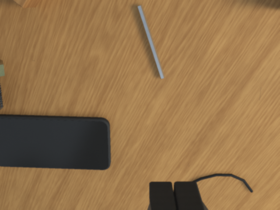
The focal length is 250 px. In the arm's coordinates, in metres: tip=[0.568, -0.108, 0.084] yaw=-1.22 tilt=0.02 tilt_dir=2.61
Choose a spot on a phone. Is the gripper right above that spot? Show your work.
Phone: at (54, 142)
Spot straight below the gripper: (156, 70)
Error right in the image ~ -0.115 m
Error up in the image ~ -0.081 m
Image right, in the arm's axes = (cos(yaw), sin(yaw)) = (cos(-1.22), sin(-1.22)) = (0.344, -0.939)
Image up, in the arm's axes = (-sin(yaw), cos(yaw)) = (0.939, 0.344)
Move = error right * image right + error up * image up = -0.115 * (0.344, -0.939) + (-0.081) * (0.939, 0.344) = (-0.116, 0.080) m
Target = tip + move = (0.568, -0.108) + (-0.116, 0.080) = (0.452, -0.028) m
Length of the move = sqrt((-0.116)**2 + 0.080**2) = 0.141 m
Lined up (within 0.02 m)? 0.141 >= 0.02, so no
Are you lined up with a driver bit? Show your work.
Driver bit: at (150, 41)
Spot straight below the gripper: (156, 70)
Error right in the image ~ -0.006 m
Error up in the image ~ 0.030 m
Image right, in the arm's axes = (cos(yaw), sin(yaw)) = (cos(-1.22), sin(-1.22)) = (0.344, -0.939)
Image up, in the arm's axes = (-sin(yaw), cos(yaw)) = (0.939, 0.344)
Move = error right * image right + error up * image up = -0.006 * (0.344, -0.939) + 0.030 * (0.939, 0.344) = (0.026, 0.016) m
Target = tip + move = (0.568, -0.108) + (0.026, 0.016) = (0.594, -0.092) m
Length of the move = sqrt(0.026**2 + 0.016**2) = 0.031 m
Lined up (within 0.02 m)? 0.031 >= 0.02, so no
